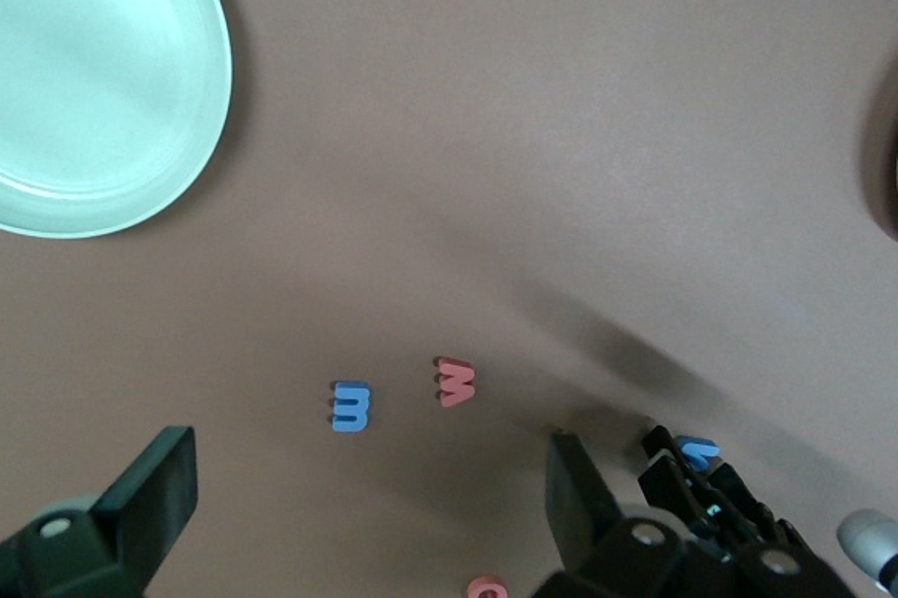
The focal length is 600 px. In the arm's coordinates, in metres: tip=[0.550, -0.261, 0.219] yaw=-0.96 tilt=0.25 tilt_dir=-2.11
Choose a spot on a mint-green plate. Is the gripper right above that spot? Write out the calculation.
Mint-green plate: at (71, 43)
Where the gripper would land: (354, 222)
Error right in the image ≈ -0.150 m
Error up in the image ≈ 0.111 m
Image right, in the arm's axes = (cos(yaw), sin(yaw)) = (cos(-0.96), sin(-0.96)) = (0.574, -0.819)
Image up, in the arm's axes = (-sin(yaw), cos(yaw)) = (0.819, 0.574)
Move = error right × image right + error up × image up = -0.150 × (0.574, -0.819) + 0.111 × (0.819, 0.574) = (0.005, 0.187) m
Goal = tip + move = (0.550, -0.261) + (0.005, 0.187) = (0.555, -0.074) m
Distance to move = √(0.005² + 0.187²) = 0.187 m
Lined up (within 0.02 m)? 0.187 ≥ 0.02, so no
